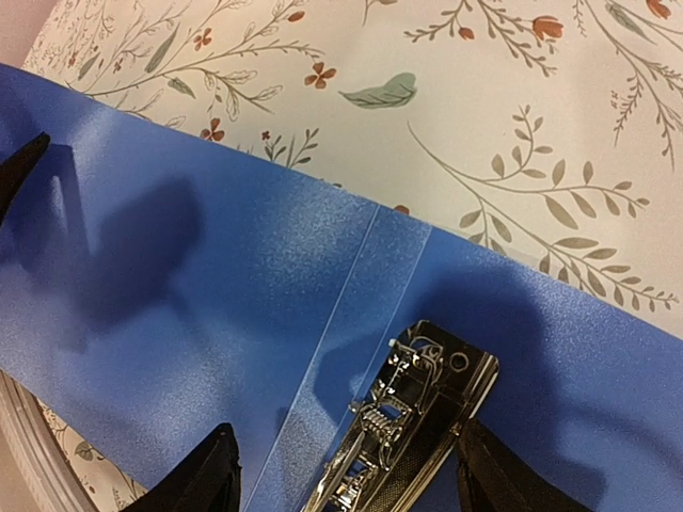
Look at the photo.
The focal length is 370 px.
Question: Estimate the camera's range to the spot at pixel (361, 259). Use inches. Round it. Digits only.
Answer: 5

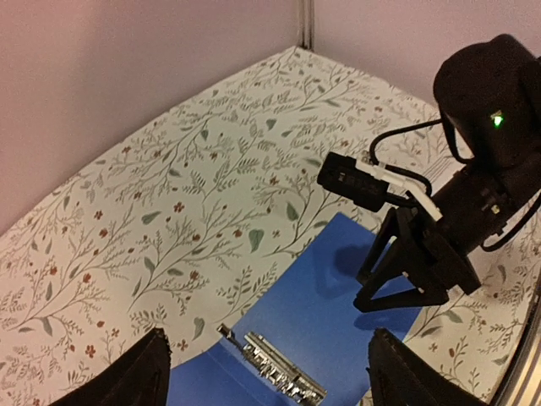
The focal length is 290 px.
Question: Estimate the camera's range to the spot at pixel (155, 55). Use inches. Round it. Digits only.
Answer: 19

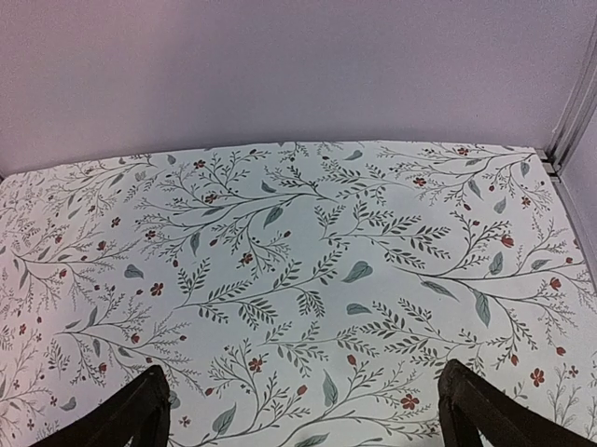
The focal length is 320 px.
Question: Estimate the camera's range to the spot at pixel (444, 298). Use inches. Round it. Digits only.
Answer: 11

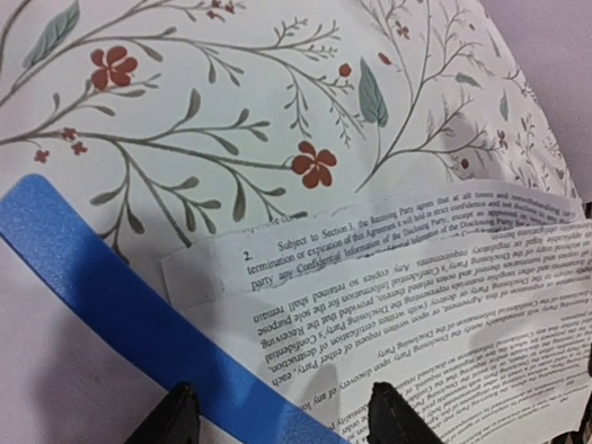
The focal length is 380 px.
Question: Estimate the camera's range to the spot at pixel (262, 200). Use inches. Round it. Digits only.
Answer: 5

